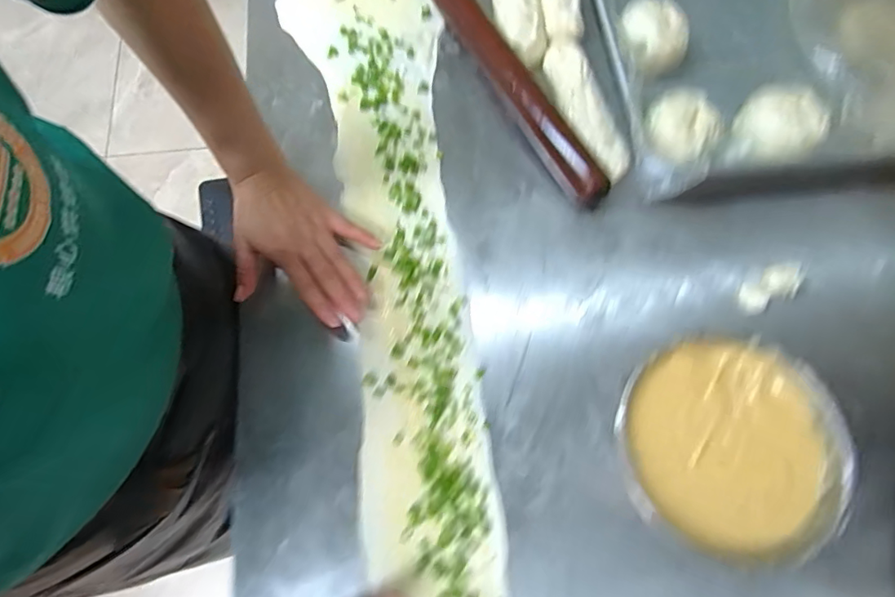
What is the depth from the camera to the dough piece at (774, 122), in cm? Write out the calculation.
Edges: (731, 124), (830, 123)
Physical size across the line of sight ≈ 9.8 cm
Apparent size = √((830 − 731)² + (124 − 123)²) = 99 px
Focal length ≈ 520 px
Distance from the camera = focal length × physical size ÷ apparent size = 520 × 9.8 ÷ 99 = 51.5 cm
